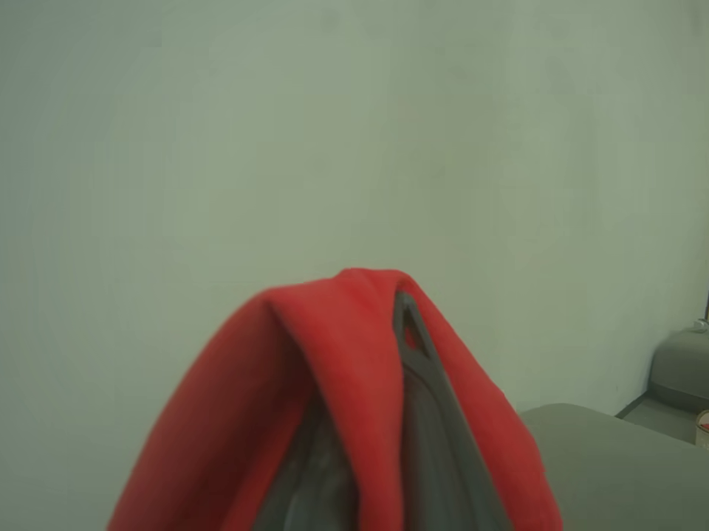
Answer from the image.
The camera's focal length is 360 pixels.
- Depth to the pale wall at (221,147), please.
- 37.3 centimetres
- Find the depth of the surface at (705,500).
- 38.4 centimetres
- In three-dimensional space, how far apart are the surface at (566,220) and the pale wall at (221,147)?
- 66.5 centimetres
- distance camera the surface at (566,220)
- 71.6 centimetres
